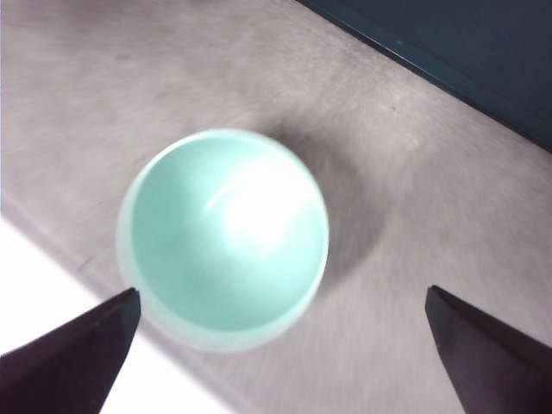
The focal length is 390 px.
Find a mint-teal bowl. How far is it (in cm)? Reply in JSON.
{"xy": [222, 233], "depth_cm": 26.3}
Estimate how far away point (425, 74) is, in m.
0.237
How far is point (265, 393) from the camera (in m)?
0.265
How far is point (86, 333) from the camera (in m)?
0.094
